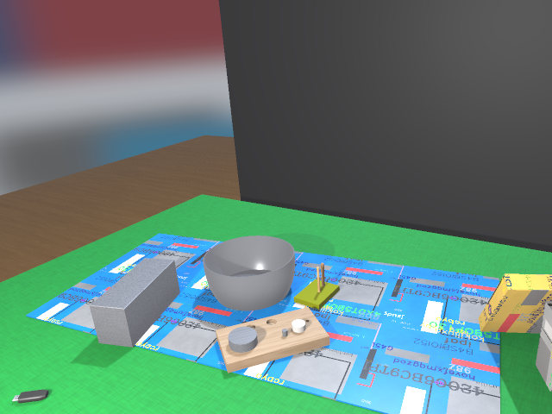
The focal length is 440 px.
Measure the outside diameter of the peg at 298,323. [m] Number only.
0.018

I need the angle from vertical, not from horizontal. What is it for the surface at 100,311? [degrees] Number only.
0

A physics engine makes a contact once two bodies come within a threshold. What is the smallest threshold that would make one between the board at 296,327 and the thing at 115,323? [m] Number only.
0.106

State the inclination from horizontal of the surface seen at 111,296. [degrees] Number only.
0

